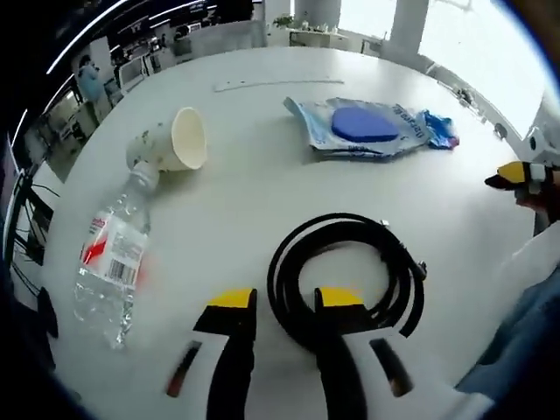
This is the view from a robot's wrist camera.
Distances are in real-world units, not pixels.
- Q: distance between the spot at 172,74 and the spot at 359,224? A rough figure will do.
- 807 millimetres.
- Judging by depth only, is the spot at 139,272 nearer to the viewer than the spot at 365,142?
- Yes.
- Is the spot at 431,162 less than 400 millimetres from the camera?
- Yes.
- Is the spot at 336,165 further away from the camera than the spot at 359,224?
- Yes.
